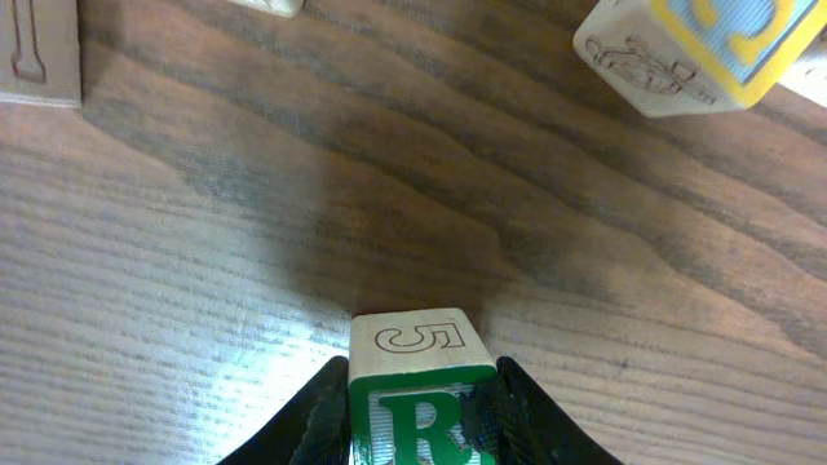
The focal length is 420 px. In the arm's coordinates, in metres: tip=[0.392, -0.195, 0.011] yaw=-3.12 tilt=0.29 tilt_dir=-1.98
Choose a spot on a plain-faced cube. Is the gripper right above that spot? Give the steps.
Plain-faced cube: pixel (38, 52)
Spot straight below the gripper: (412, 381)
Offset right in the picture ≈ -0.072 m
Offset up in the picture ≈ 0.069 m
Picture right, in the arm's axes = (cos(yaw), sin(yaw)) = (cos(-3.12), sin(-3.12)) = (-1.000, -0.022)
Picture up, in the arm's axes = (-sin(yaw), cos(yaw)) = (0.022, -1.000)
Move = offset right * picture right + offset up * picture up = -0.072 * (-1.000, -0.022) + 0.069 * (0.022, -1.000) = (0.074, -0.067) m
Goal = tip + move = (0.392, -0.195) + (0.074, -0.067) = (0.466, -0.262) m
Length of the move = sqrt(0.074^2 + (-0.067)^2) = 0.100 m
Lined up (within 0.02 m)? 0.100 >= 0.02, so no
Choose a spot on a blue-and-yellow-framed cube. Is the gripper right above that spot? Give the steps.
Blue-and-yellow-framed cube: pixel (699, 47)
Spot straight below the gripper: (412, 381)
Offset right in the picture ≈ 0.050 m
Offset up in the picture ≈ 0.070 m
Picture right, in the arm's axes = (cos(yaw), sin(yaw)) = (cos(-3.12), sin(-3.12)) = (-1.000, -0.022)
Picture up, in the arm's axes = (-sin(yaw), cos(yaw)) = (0.022, -1.000)
Move = offset right * picture right + offset up * picture up = 0.050 * (-1.000, -0.022) + 0.070 * (0.022, -1.000) = (-0.048, -0.071) m
Goal = tip + move = (0.392, -0.195) + (-0.048, -0.071) = (0.344, -0.266) m
Length of the move = sqrt((-0.048)^2 + (-0.071)^2) = 0.086 m
Lined up (within 0.02 m)? 0.086 >= 0.02, so no
